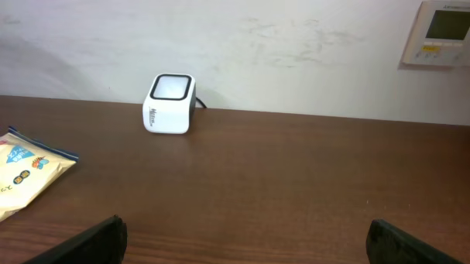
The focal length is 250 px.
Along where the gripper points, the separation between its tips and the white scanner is 39.0 cm.
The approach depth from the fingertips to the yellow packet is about 21.8 cm.
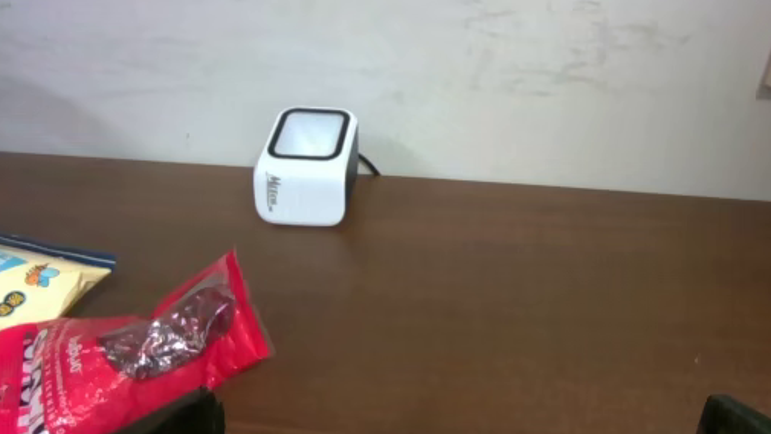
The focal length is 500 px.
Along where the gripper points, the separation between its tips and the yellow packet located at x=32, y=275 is 22.1 cm.
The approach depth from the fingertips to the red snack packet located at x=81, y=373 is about 14.1 cm.
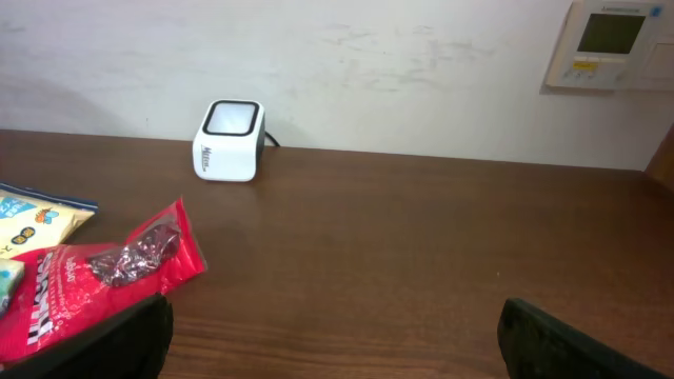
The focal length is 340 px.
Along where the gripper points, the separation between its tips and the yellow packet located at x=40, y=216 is 22.1 cm.
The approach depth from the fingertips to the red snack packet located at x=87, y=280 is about 14.4 cm.
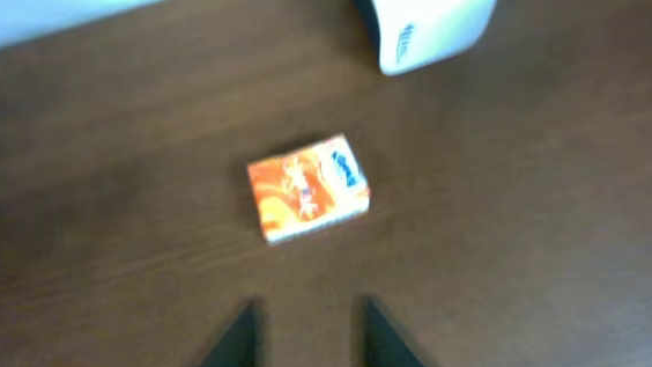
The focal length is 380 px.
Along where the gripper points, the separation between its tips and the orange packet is 15.2 cm.
